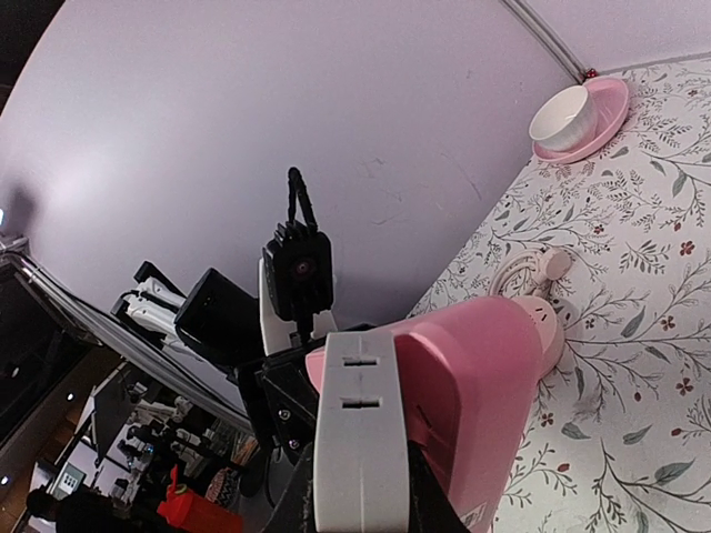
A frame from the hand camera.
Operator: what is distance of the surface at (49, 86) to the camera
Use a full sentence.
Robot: The distance from the camera to the surface at (49, 86) comes out to 19.7 inches.
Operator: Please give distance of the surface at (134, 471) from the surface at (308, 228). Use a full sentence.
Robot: The real-world distance between the surface at (134, 471) and the surface at (308, 228) is approximately 146.2 inches.
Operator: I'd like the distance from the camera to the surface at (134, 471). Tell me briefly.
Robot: The surface at (134, 471) sits 105.7 inches from the camera.
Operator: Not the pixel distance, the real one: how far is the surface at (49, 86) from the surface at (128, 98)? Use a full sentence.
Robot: A string stretched from the surface at (49, 86) to the surface at (128, 98) would measure 7.6 inches.
